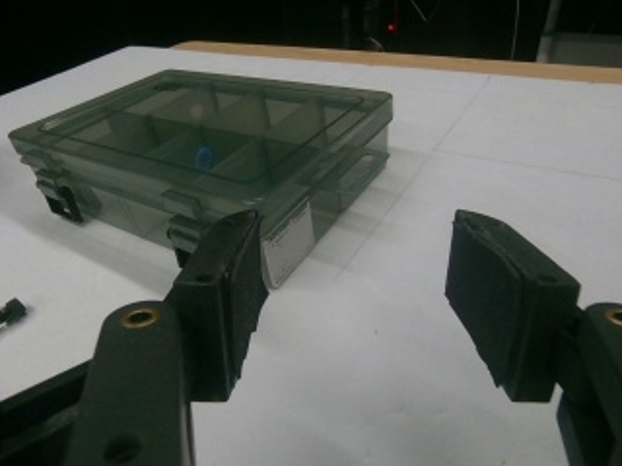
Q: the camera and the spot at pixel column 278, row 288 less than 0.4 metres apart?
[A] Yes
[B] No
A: A
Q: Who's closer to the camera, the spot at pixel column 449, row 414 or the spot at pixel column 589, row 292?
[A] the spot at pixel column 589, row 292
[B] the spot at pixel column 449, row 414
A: B
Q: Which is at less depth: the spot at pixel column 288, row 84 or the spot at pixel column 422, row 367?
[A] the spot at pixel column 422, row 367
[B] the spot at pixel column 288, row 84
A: A
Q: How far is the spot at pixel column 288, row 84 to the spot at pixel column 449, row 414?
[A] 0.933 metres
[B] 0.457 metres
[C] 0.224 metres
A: C
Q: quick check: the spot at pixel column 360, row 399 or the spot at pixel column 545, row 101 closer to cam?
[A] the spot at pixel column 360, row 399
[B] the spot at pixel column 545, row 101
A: A
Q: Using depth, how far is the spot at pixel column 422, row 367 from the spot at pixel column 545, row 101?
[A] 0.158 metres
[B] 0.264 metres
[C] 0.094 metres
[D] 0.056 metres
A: B
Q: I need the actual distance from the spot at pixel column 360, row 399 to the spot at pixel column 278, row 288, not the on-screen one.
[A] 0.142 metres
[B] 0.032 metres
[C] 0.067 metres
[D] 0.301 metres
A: C
